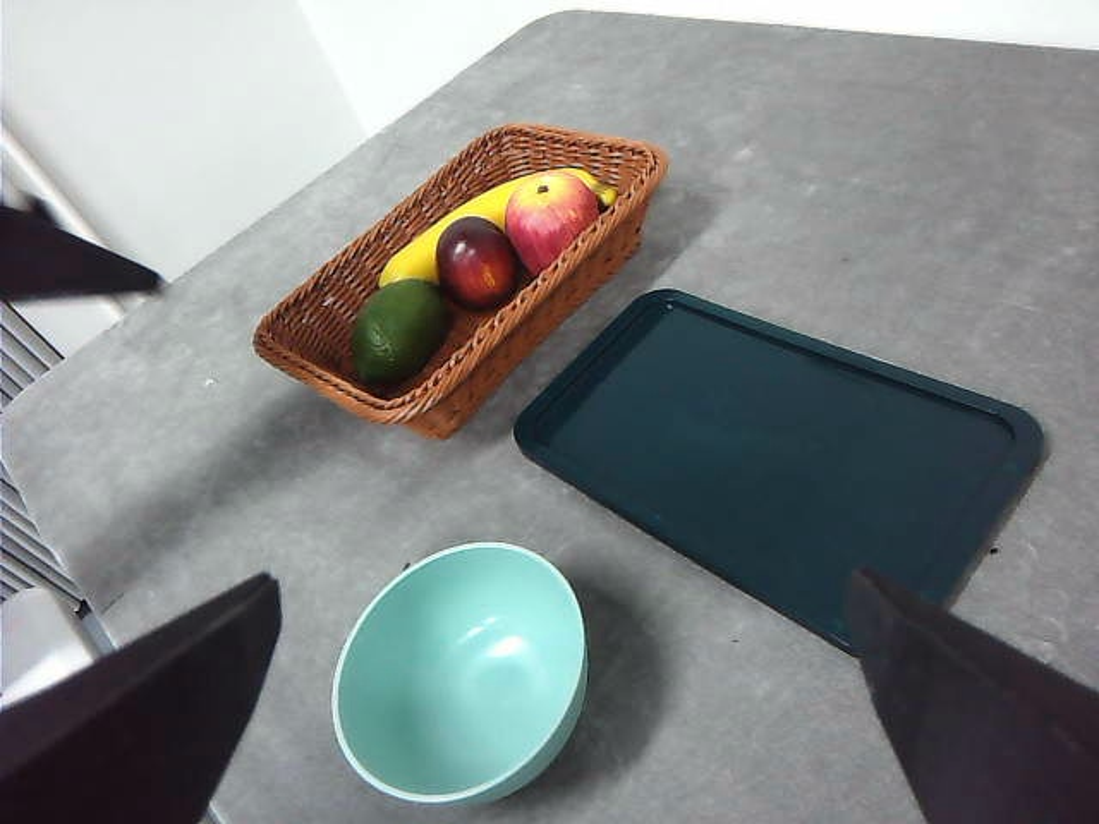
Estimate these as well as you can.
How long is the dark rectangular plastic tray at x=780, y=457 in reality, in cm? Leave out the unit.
27.0

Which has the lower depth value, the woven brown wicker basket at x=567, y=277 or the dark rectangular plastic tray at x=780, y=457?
dark rectangular plastic tray

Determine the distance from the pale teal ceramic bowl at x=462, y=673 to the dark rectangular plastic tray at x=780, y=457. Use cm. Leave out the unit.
20.7

